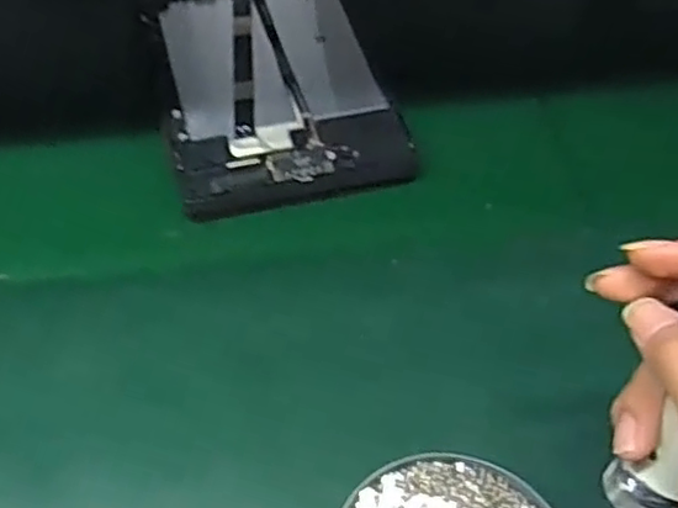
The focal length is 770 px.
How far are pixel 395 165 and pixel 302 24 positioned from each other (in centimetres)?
13.4

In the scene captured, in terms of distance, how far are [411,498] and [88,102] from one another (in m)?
0.366

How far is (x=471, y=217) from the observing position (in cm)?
50.0

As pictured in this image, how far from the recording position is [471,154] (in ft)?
1.738

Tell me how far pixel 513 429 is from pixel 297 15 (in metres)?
0.320

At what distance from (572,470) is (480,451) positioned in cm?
4.6

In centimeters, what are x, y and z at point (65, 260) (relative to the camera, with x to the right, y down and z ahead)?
(-16.8, 0.4, 46.0)

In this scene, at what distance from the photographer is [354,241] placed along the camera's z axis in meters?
0.477

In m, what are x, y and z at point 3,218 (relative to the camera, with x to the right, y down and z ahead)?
(-0.215, -0.023, 0.473)

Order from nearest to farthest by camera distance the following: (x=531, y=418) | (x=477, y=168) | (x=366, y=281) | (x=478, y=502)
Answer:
(x=478, y=502), (x=531, y=418), (x=366, y=281), (x=477, y=168)

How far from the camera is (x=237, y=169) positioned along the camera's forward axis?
476 mm

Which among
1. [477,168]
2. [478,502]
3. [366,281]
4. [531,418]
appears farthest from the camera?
[477,168]

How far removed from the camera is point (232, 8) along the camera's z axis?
0.559 metres

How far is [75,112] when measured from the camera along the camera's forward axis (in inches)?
21.68

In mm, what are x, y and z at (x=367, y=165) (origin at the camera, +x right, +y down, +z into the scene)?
(17, -55, 490)

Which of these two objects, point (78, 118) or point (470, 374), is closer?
point (470, 374)

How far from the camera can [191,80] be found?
0.517 meters

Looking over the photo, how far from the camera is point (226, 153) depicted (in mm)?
483

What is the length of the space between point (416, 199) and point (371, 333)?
0.097m

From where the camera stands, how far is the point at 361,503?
374 millimetres

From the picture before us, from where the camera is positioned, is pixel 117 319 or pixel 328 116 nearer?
pixel 117 319

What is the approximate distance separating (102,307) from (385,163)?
7.73 inches

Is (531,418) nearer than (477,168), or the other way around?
(531,418)
